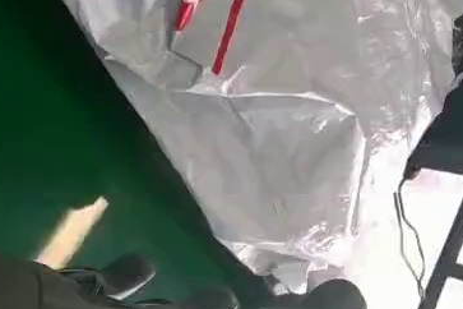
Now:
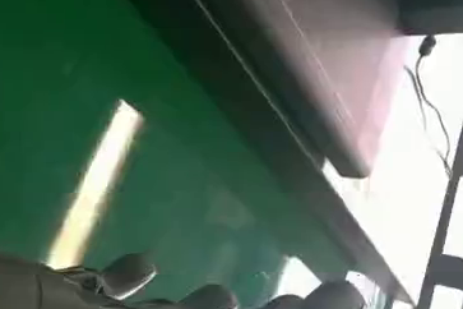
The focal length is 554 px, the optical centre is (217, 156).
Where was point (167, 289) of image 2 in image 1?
out of view
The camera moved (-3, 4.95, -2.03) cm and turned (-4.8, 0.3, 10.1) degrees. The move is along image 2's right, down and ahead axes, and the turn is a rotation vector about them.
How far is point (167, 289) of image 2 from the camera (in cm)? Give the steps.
In image 1: out of view, so can't triangulate
Estimated depth ~ 43.2 cm
